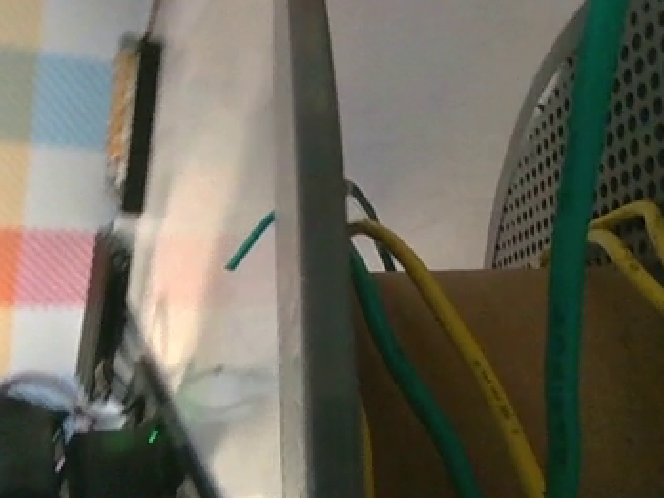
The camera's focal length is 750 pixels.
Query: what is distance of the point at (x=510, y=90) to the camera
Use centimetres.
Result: approx. 24.4cm
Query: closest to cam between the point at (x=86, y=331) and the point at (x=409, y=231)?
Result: the point at (x=409, y=231)
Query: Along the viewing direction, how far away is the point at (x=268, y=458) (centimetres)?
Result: approx. 39.3cm
